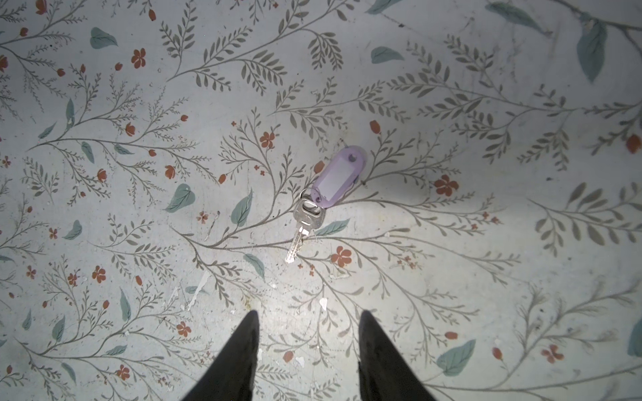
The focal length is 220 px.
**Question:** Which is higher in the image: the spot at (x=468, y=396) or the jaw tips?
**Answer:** The jaw tips.

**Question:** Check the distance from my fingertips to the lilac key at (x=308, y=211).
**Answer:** About 93 millimeters.

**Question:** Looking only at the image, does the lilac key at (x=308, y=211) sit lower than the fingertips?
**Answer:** No.

